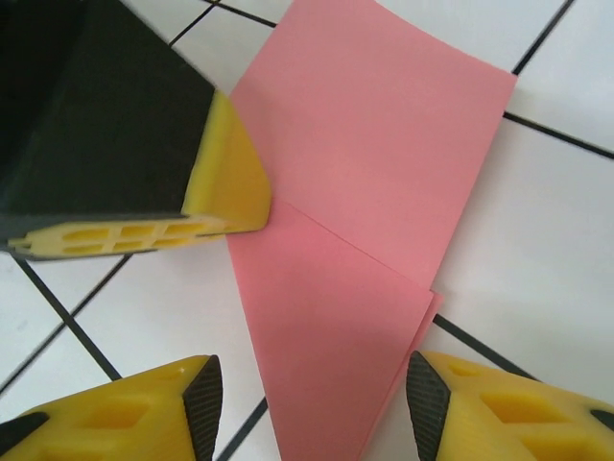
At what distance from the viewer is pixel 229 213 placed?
0.331ft

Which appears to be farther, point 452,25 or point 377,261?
point 452,25

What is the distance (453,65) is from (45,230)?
0.529ft

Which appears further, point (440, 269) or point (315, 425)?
point (440, 269)

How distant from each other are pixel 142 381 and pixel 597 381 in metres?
0.14

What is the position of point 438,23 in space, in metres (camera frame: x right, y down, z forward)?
(0.074, -0.118, 0.210)

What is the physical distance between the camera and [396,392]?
0.14 metres

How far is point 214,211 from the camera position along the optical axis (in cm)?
9.3

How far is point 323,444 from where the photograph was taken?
0.12 m

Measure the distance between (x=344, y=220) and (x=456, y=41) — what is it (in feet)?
0.43

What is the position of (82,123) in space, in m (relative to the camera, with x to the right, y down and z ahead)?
(-0.046, -0.023, 0.077)

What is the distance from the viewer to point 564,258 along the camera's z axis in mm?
144

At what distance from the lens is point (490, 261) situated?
0.489 ft

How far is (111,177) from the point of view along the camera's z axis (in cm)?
7.8

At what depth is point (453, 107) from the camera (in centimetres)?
15.6

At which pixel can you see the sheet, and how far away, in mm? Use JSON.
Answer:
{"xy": [384, 144], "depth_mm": 149}

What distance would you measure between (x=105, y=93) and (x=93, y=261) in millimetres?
134

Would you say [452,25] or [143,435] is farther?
[452,25]
